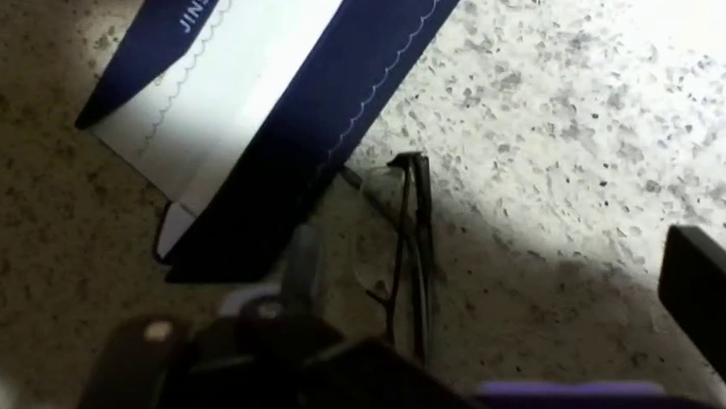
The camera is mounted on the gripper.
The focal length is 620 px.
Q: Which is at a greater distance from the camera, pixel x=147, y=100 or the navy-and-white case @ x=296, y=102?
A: pixel x=147, y=100
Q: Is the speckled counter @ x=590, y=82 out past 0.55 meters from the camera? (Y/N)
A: N
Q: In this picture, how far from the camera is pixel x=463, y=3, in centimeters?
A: 25.5 centimeters
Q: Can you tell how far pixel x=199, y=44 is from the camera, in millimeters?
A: 289 millimeters
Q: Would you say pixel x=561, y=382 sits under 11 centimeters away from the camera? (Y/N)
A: N
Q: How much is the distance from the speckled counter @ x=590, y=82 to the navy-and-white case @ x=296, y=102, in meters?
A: 0.116 meters
